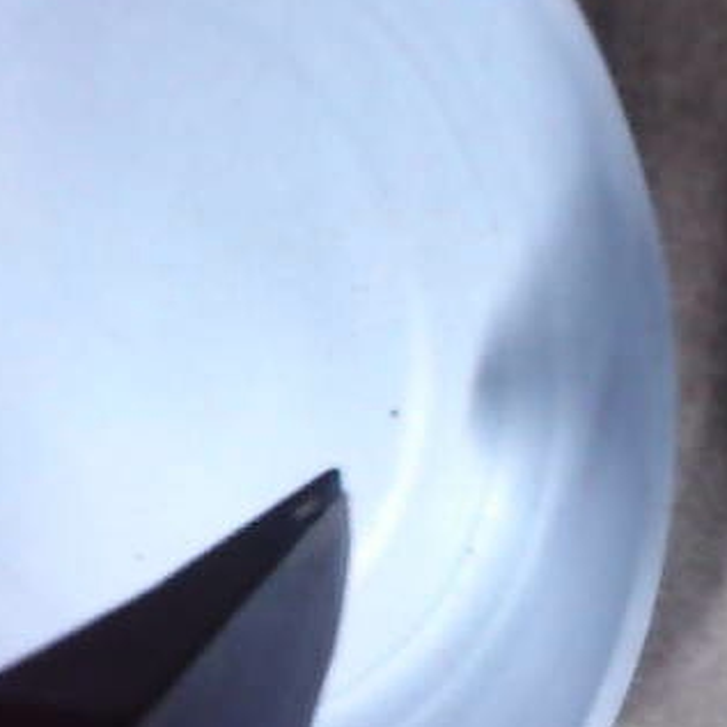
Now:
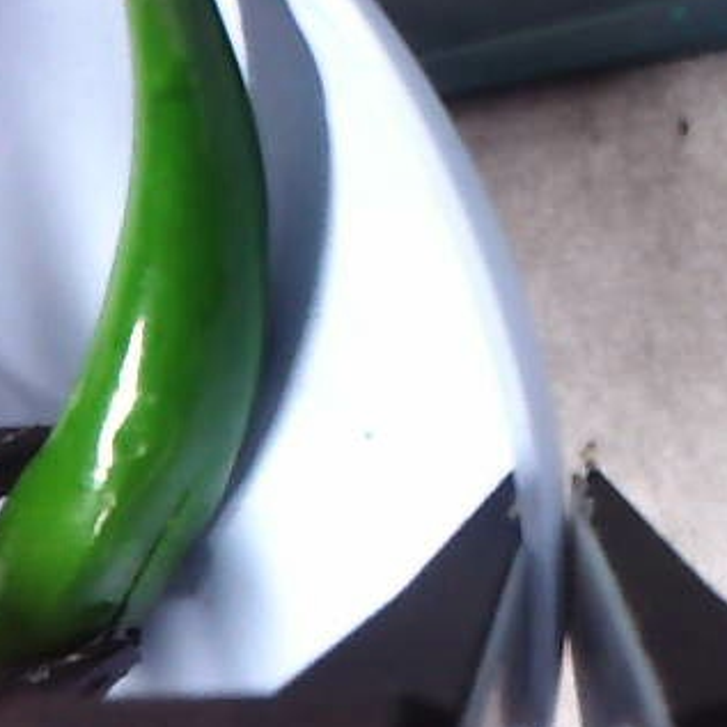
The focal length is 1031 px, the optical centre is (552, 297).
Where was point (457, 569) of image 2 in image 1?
on the gripper
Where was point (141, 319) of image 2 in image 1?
out of view
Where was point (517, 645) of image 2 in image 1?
on the gripper
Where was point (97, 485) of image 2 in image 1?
out of view
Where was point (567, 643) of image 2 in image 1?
on the gripper
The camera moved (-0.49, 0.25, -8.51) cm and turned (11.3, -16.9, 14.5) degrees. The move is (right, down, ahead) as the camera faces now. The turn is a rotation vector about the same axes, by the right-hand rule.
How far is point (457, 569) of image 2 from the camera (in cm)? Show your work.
Match in image 1: it moves with the camera, so can't triangulate
Depth ~ 10.1 cm
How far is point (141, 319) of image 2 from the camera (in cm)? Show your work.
Match in image 1: out of view, so can't triangulate
Depth ~ 14.9 cm
